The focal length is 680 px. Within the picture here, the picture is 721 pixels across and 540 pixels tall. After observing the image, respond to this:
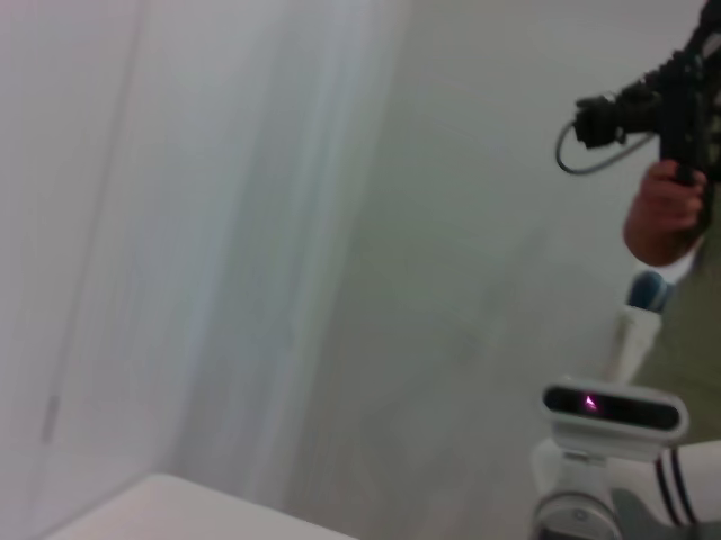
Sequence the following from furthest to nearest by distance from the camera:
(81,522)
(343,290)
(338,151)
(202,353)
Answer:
(343,290)
(338,151)
(202,353)
(81,522)

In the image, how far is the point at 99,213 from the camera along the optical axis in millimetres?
592

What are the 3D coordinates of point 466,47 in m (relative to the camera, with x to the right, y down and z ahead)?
(0.262, -0.523, 1.596)

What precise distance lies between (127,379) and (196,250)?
0.539 ft

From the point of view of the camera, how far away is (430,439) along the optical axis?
1.662 meters

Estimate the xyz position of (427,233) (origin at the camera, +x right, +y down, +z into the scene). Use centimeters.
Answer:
(17.7, -9.5, 163.5)

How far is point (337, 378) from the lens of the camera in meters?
1.644

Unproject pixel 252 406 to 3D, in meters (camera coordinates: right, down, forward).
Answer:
(-0.176, 0.234, 1.204)

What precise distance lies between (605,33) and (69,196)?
1.428 m

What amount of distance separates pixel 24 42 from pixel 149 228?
25.3 centimetres

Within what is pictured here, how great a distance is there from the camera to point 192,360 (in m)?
0.891

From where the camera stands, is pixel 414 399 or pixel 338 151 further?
pixel 414 399

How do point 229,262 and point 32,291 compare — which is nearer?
point 32,291

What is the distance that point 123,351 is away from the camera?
708mm

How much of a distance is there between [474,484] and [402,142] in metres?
0.842

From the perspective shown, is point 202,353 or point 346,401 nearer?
point 202,353

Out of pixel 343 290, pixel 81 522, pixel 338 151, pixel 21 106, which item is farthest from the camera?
pixel 343 290

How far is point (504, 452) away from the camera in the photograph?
65.68 inches

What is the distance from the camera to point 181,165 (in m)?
0.702

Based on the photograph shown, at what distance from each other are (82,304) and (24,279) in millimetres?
89

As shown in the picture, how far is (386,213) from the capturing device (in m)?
1.621

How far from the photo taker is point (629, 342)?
168.1 centimetres

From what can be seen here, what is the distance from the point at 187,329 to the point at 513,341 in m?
1.013
